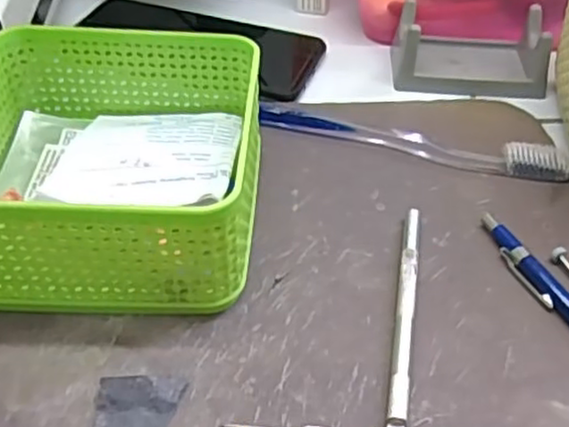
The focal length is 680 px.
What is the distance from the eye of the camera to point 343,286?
0.311 meters

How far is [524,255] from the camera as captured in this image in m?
0.314

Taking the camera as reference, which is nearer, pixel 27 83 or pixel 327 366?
pixel 327 366

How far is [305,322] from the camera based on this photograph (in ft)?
0.972

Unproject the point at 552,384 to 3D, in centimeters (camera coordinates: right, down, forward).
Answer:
(10.9, 7.0, 27.3)

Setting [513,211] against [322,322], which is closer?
[322,322]

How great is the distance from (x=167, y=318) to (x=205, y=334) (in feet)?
0.061

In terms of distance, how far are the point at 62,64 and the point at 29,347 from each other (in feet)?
0.494

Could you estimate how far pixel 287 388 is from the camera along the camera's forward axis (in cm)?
27.4

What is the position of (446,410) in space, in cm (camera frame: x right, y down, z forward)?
(6.3, 7.7, 26.6)

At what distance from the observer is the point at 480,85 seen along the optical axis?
1.401ft

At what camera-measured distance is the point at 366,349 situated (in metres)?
0.286

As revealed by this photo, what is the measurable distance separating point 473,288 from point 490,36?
22.6 centimetres

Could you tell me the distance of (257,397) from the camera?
271mm

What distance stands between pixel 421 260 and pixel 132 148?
146 mm

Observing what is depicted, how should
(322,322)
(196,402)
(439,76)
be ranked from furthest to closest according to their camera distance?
(439,76) → (322,322) → (196,402)

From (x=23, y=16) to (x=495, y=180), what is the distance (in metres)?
0.274

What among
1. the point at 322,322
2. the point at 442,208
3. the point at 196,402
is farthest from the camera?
the point at 442,208

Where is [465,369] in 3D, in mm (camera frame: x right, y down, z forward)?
(75, 64, 280)

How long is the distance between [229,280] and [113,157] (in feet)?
0.272

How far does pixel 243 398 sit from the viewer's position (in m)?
0.270

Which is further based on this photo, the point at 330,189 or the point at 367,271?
the point at 330,189

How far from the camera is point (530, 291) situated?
307mm
